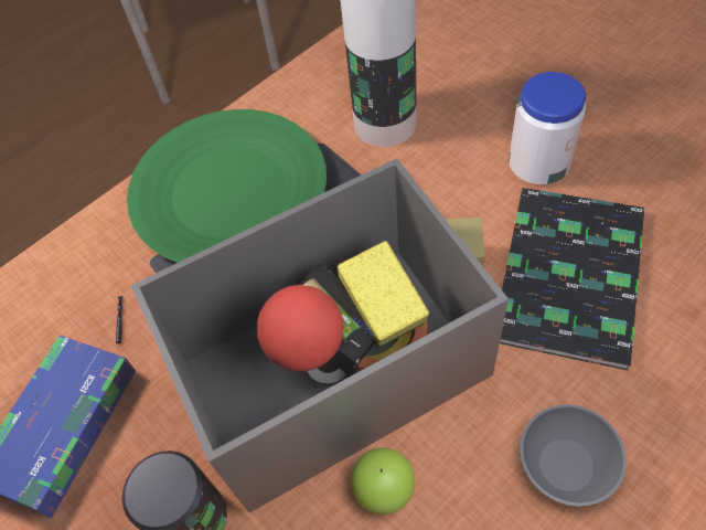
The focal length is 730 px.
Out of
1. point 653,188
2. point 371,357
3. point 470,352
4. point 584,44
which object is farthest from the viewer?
point 584,44

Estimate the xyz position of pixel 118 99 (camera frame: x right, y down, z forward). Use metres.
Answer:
(-0.780, -0.549, 2.429)

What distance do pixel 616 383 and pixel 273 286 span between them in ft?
1.287

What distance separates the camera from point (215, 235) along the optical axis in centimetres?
93.9

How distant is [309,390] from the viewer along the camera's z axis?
2.672 ft

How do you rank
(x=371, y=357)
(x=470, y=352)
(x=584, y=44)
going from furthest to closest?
(x=584, y=44) → (x=371, y=357) → (x=470, y=352)

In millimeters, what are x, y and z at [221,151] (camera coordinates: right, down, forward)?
(-183, -157, 1016)

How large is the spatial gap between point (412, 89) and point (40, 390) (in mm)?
574

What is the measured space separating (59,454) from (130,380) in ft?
0.377

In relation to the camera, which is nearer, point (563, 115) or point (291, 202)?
point (563, 115)

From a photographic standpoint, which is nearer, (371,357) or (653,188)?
(371,357)

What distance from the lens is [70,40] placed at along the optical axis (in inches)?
102.90

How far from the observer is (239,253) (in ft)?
2.443

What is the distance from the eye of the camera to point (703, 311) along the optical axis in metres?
0.835

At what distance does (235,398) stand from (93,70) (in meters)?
2.038

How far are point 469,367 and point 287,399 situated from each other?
0.206 m

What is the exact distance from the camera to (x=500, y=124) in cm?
101.2

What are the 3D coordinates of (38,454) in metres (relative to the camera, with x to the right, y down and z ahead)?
(-0.331, 0.199, 0.766)

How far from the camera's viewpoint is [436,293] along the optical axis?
2.751 feet

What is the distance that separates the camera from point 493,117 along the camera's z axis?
3.345 ft

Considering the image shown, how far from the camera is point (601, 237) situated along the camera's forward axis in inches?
34.82

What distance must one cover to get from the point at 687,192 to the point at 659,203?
0.137 ft

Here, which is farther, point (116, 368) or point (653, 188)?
point (653, 188)
